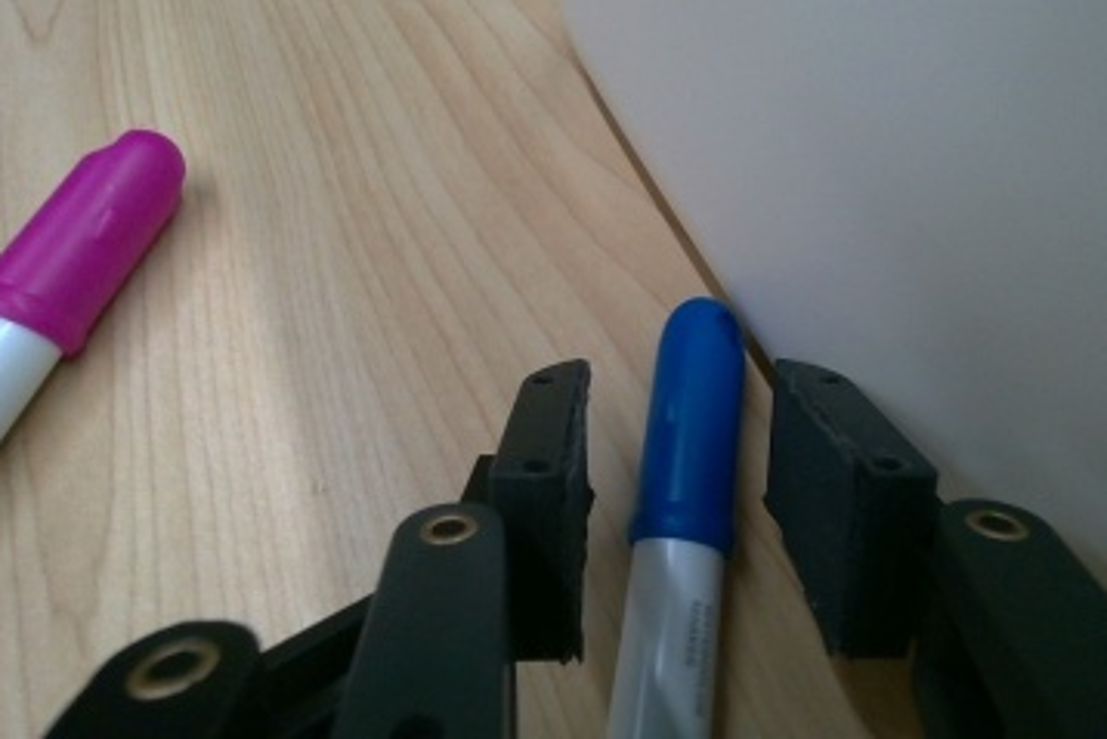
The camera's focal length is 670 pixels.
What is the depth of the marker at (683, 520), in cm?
11.2
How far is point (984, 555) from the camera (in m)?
0.063
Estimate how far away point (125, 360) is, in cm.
12.5
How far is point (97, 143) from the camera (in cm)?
14.8
